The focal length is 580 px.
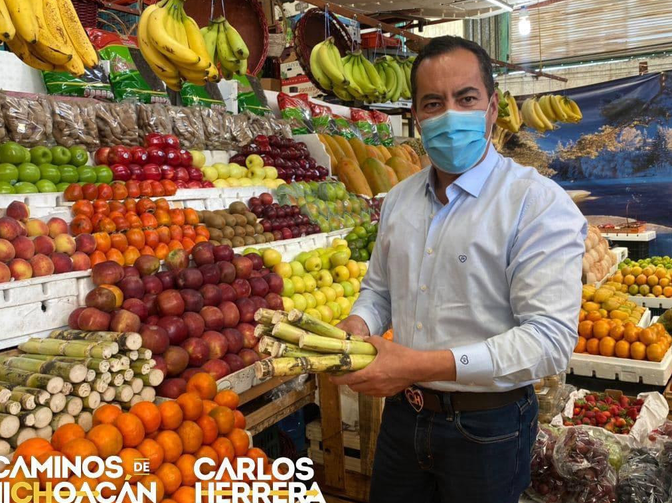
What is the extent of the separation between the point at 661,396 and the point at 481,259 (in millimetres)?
2723

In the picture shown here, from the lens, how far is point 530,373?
4.71 feet

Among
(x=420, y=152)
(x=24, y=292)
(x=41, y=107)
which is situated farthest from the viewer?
(x=420, y=152)

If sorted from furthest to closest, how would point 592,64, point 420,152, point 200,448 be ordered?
point 592,64
point 420,152
point 200,448

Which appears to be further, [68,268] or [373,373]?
[68,268]

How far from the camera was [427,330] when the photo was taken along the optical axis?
167cm

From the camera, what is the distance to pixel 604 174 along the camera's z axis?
9380mm

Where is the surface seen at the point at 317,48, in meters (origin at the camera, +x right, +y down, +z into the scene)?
(-0.14, -1.50, 4.27)

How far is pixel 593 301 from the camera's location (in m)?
4.82

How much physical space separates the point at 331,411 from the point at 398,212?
4.88 feet

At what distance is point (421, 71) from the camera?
1.61m

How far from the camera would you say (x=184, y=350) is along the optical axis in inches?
100

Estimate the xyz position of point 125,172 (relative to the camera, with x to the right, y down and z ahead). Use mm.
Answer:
(-1277, -483, 3581)

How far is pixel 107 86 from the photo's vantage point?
13.2ft

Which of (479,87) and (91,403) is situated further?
(91,403)

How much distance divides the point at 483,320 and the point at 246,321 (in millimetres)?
1638

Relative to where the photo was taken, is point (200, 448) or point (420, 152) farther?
point (420, 152)

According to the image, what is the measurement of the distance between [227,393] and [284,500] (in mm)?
479

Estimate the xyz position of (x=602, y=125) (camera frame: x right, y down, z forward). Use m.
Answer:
(4.35, -2.06, 9.29)

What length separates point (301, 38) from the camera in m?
4.38

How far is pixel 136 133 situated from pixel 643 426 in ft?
11.7

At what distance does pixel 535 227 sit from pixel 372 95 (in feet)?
11.3

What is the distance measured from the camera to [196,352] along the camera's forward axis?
8.49ft
